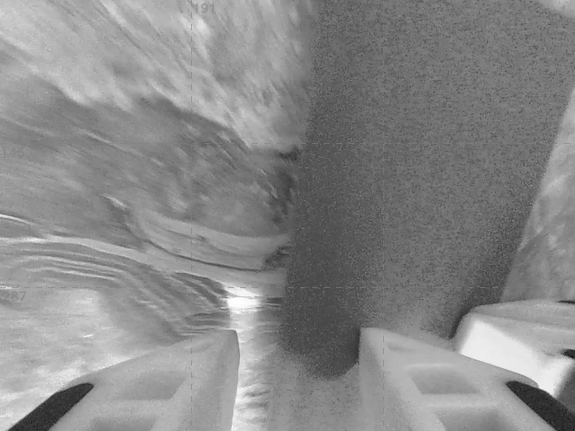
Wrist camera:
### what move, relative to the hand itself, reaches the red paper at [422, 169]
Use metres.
right 0.036; up 0.040; forward 0.029

